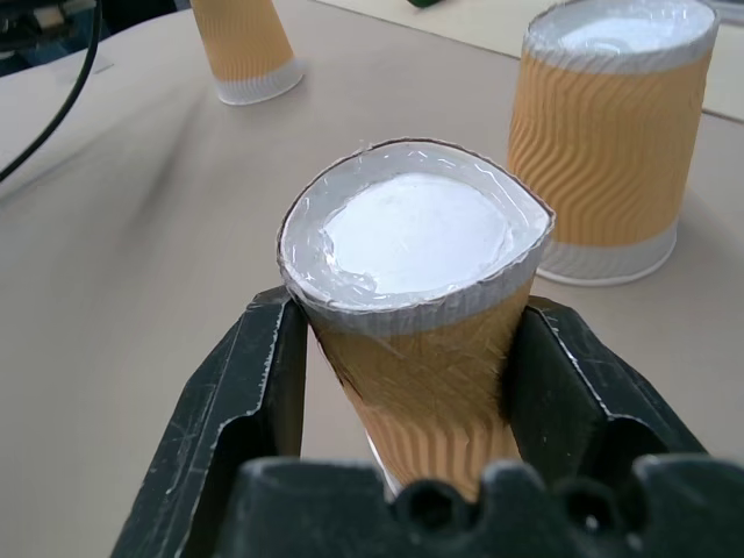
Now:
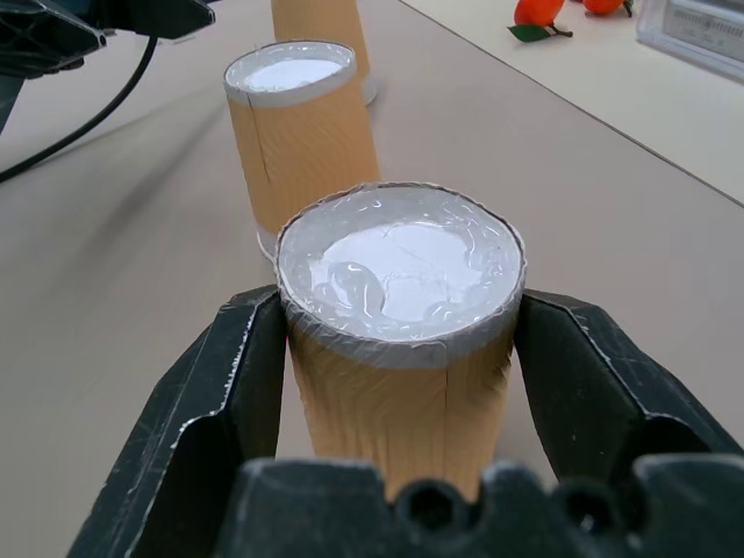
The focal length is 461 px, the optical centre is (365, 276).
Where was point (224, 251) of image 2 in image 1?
[207, 219]
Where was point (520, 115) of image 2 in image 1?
[432, 64]
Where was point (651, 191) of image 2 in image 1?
hidden
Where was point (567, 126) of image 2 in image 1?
[473, 63]
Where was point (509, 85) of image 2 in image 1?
[417, 43]
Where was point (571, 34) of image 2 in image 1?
out of view
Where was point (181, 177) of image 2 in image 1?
[147, 175]
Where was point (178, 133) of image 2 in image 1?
[131, 143]
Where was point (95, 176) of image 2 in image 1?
[64, 193]
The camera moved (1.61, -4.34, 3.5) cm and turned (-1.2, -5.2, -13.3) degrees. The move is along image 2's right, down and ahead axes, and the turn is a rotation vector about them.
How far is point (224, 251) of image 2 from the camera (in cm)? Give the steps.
Same point in image 1: (207, 219)
Lens distortion: small
With the camera's turn undone = (207, 219) rotated by (1.2, 5.2, 13.3) degrees = (270, 181)
Parallax in y = 181 - 251 = -70 px
Pixels from centre = 181 - 276 = -95 px
Depth = (focal length · move down - pixels from centre · move ahead) / parallax = (461 · (-4.34) - (-95) · 3.5) / (-70) = (-2000.74 - (-332.5)) / (-70) = -1668.24 / (-70) = 23.8 cm
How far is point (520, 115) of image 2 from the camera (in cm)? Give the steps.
Same point in image 1: (432, 64)
Lens distortion: small
With the camera's turn undone = (432, 64) rotated by (1.2, 5.2, 13.3) degrees = (526, 74)
Parallax in y = 74 - 115 = -41 px
Pixels from centre = 74 - 276 = -202 px
Depth = (focal length · move down - pixels from centre · move ahead) / parallax = (461 · (-4.34) - (-202) · 3.5) / (-41) = (-2000.74 - (-707)) / (-41) = -1293.74 / (-41) = 31.6 cm
